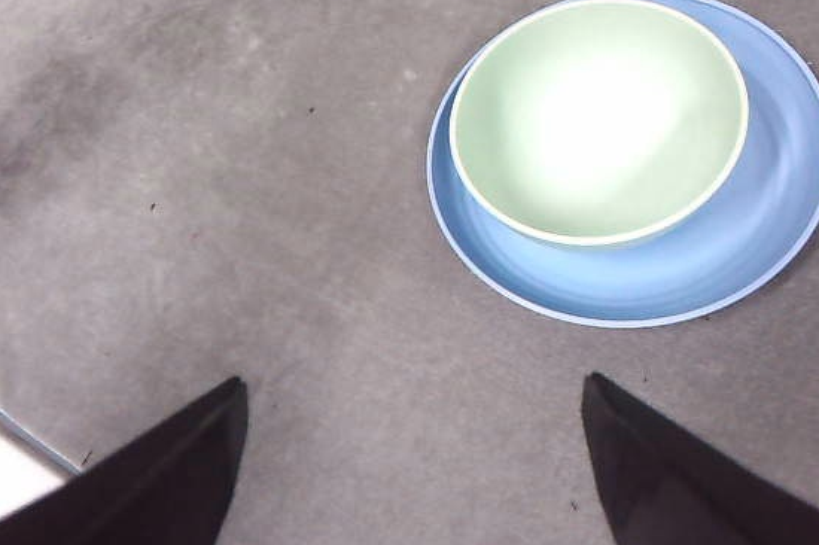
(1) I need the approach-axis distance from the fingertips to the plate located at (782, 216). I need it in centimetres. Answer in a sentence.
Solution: In the gripper's forward direction, the gap from the tips to the plate located at (782, 216) measures 20.4 cm.
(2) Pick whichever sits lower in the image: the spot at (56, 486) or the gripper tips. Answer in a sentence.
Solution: The spot at (56, 486) is lower in the image.
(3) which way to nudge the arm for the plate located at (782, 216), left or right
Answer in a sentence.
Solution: With the gripper as reference, the plate located at (782, 216) sits to the right.
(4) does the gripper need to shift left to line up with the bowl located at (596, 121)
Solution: No.
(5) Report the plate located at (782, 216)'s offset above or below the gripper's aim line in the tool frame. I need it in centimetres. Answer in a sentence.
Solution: The TCP, moving up or down in the gripper's own frame to center on the plate located at (782, 216), needs to go 3.7 cm down.
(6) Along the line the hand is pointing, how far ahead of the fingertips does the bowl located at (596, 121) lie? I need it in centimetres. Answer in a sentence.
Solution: In the pointing direction, the distance still to close between the jaws and the bowl located at (596, 121) is 27.9 cm.
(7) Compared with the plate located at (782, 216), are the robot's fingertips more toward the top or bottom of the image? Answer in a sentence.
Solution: The robot's fingertips are nearer the bottom of the image than the plate located at (782, 216).
